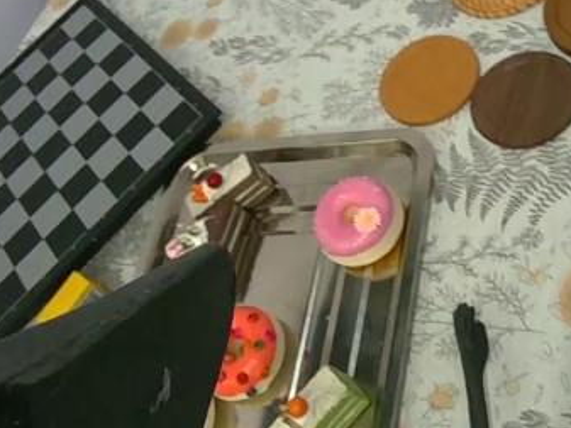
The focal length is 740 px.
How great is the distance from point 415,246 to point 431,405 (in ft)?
0.375

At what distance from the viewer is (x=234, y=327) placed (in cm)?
56.1

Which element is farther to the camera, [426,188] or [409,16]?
[409,16]

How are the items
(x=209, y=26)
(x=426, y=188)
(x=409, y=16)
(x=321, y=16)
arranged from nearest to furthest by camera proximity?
1. (x=426, y=188)
2. (x=409, y=16)
3. (x=321, y=16)
4. (x=209, y=26)

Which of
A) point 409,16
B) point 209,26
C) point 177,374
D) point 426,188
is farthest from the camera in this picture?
point 209,26

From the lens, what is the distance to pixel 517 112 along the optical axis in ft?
1.785

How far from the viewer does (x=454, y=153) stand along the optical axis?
1.849ft

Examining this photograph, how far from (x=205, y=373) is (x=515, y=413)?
1.199 ft

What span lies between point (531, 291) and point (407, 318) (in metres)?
0.089

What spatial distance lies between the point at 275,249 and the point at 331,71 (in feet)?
0.576

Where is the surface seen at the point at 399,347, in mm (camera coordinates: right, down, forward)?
(80, 93, 510)

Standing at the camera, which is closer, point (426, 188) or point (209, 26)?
point (426, 188)

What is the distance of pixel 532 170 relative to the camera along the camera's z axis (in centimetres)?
52.1

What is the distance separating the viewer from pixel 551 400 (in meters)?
0.447

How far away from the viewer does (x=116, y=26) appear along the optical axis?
2.741ft

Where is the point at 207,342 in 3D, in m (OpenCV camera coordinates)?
(-0.013, 0.023, 0.141)

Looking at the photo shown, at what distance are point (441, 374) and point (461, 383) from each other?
0.63 inches

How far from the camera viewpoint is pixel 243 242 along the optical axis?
0.629 m

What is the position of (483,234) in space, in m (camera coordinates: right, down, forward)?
(0.144, 0.015, 0.520)

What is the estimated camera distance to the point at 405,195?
1.866 feet

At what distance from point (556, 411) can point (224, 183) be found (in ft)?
1.039

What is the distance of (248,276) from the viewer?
0.618m
